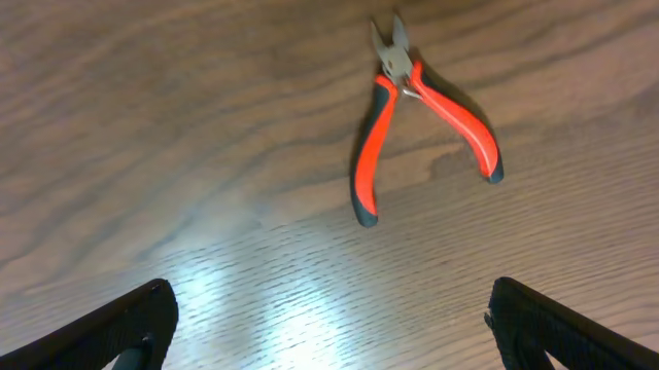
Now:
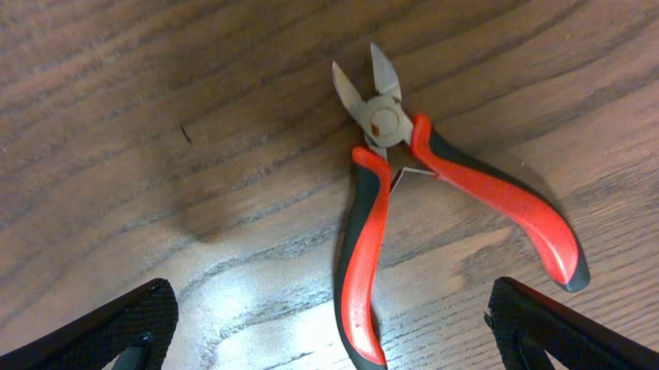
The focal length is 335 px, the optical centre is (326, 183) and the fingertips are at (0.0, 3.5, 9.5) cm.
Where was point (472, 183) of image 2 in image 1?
[445, 105]
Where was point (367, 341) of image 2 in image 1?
[369, 201]
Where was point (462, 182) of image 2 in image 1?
[440, 103]
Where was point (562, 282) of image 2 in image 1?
[487, 175]
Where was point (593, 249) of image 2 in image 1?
[507, 165]
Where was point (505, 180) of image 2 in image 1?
[463, 107]
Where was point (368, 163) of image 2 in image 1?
[384, 83]
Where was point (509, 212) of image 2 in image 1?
[464, 127]
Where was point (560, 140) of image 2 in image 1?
[497, 91]
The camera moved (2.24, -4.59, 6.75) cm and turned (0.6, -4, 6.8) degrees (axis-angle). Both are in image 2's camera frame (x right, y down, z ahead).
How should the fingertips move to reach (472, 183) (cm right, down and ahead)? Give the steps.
In image 1: (445, 105)
Lens distortion: small
Corrected for the turn = (445, 105) rotated by (-0.6, 4, -6.8) degrees = (461, 91)
Shift in y = 91 − 183 = -92 px
Pixels from centre = 91 − 183 = -92 px
Depth = (focal length × move down − pixels from centre × move ahead) / shift = (335 × (-4.59) − (-92) × 6.75) / (-92) = (-1537.65 − (-621)) / (-92) = -916.65 / (-92) = 10.0 cm
Right of the camera = (x − centre x) × depth / focal length = (472 − 326) × 10.0 / 335 = 4.4 cm
Down from the camera = (y − centre y) × depth / focal length = (183 − 183) × 10.0 / 335 = 0.0 cm
From the fingertips = (right, down, depth) − fingertips = (4.4, 0.0, 10.0) − (0.0, 3.5, 9.5) = (4.4, -3.5, 0.5) cm
Would the fingertips close on that exact spot? no
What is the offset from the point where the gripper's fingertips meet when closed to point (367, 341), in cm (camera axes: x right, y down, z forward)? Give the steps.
In image 1: (369, 201)
Lens distortion: small
Corrected for the turn = (369, 201) rotated by (-0.6, 4, -6.8) degrees = (395, 198)
Shift in y = 198 − 341 = -143 px
Pixels from centre = 198 − 183 = 15 px
Depth = (focal length × move down − pixels from centre × move ahead) / shift = (335 × (-4.59) − 15 × 6.75) / (-143) = (-1537.65 − 101.25) / (-143) = -1638.9 / (-143) = 11.5 cm
Right of the camera = (x − centre x) × depth / focal length = (367 − 326) × 11.5 / 335 = 1.4 cm
Down from the camera = (y − centre y) × depth / focal length = (341 − 183) × 11.5 / 335 = 5.4 cm
From the fingertips = (right, down, depth) − fingertips = (1.4, 5.4, 11.5) − (0.0, 3.5, 9.5) = (1.4, 1.9, 2.0) cm
Would the fingertips close on that exact spot? no
